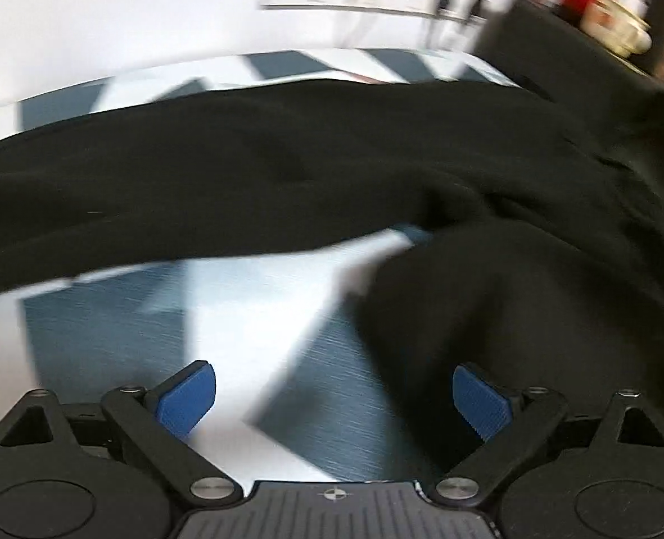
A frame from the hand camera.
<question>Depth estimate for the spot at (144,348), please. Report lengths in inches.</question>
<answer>8.4 inches.</answer>
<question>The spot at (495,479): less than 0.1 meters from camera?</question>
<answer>Yes.</answer>
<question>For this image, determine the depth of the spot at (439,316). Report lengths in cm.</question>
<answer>22.1 centimeters.</answer>
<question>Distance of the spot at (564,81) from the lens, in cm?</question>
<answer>55.3 centimeters.</answer>
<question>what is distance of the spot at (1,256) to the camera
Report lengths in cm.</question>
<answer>19.6 centimeters.</answer>
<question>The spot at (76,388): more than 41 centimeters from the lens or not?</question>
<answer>No.</answer>
